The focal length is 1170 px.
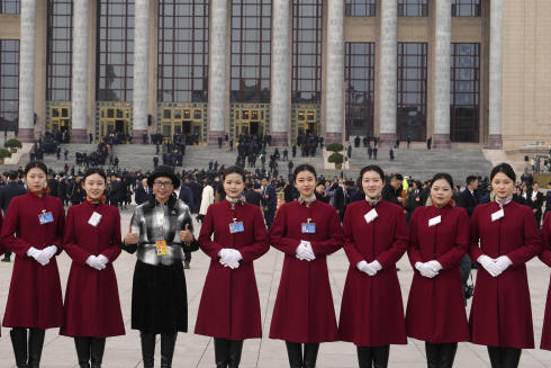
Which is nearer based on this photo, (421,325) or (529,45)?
(421,325)

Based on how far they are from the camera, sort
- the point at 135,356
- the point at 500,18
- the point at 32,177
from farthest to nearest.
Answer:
the point at 500,18, the point at 135,356, the point at 32,177

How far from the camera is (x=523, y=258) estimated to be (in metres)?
9.64

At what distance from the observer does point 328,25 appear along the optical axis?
62.3 metres

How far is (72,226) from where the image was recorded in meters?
9.87

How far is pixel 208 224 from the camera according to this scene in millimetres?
10072

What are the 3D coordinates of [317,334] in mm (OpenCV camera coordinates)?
(338, 1227, 9685)

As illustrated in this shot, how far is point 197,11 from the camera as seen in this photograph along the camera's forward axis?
6455 cm

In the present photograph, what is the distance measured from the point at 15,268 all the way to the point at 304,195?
253 cm

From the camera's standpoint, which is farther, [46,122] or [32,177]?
[46,122]

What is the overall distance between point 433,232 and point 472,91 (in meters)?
55.9

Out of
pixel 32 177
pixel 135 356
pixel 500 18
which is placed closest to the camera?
pixel 32 177

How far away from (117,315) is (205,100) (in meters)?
55.3

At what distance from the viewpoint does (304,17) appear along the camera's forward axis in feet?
213

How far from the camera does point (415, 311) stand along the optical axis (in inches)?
386

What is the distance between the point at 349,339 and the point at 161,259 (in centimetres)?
171

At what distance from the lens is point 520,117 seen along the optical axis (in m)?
61.8

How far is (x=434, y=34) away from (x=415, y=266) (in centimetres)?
5504

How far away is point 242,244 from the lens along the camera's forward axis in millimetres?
9989

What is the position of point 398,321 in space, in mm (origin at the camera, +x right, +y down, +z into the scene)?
(996, 1114, 9729)

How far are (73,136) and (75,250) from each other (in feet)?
173

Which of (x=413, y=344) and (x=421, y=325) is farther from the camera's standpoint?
(x=413, y=344)

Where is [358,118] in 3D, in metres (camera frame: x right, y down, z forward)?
(4.54, -3.61, 64.93)
